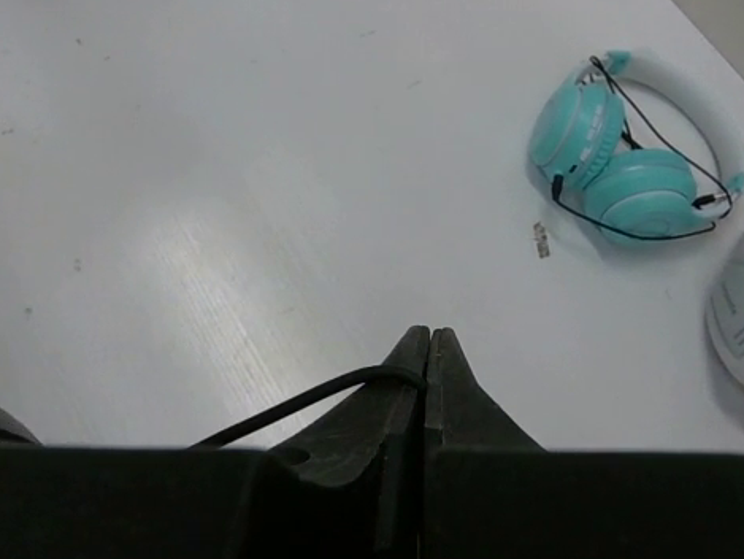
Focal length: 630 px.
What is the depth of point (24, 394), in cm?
38.0
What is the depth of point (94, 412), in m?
0.385
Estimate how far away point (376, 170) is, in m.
0.495
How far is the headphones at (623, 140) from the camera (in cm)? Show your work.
True size ≈ 16.6 cm
Edge pixels: (561, 84), (715, 222)
Apparent size = √((715 - 561)² + (222 - 84)²) = 207 px
Depth = focal length × true size / apparent size = 630 × 16.6 / 207 = 50.5 cm
